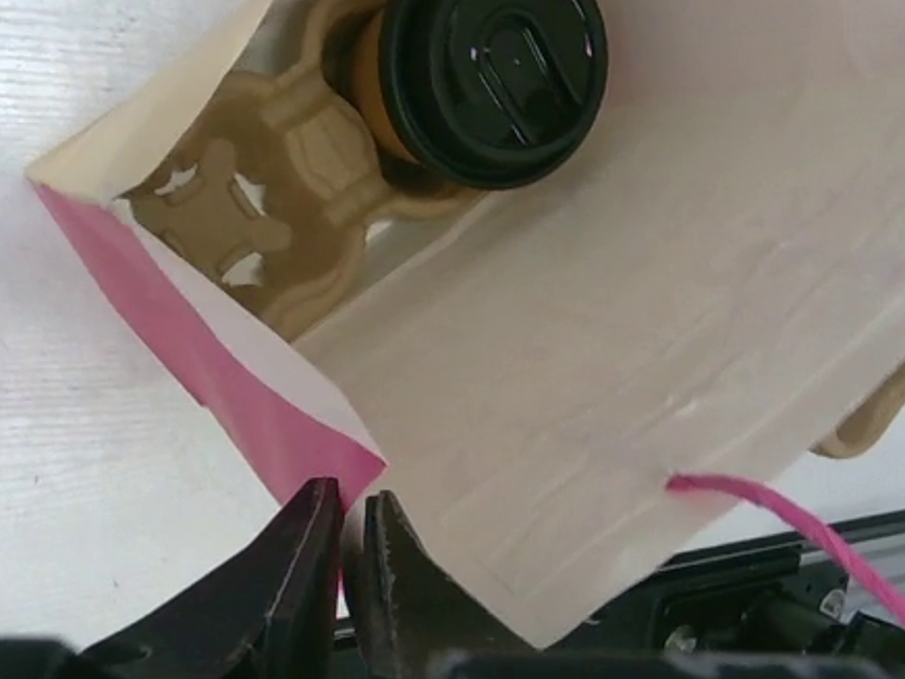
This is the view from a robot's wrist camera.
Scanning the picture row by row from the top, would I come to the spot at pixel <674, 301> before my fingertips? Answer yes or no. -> Yes.
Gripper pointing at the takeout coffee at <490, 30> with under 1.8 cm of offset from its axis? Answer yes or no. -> No.
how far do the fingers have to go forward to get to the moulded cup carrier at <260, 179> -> About 19.5 cm.
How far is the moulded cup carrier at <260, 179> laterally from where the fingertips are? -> 4.5 cm to the left.
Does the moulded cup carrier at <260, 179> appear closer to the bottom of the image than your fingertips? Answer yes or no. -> No.
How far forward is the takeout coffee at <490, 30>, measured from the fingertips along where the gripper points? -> About 19.4 cm.
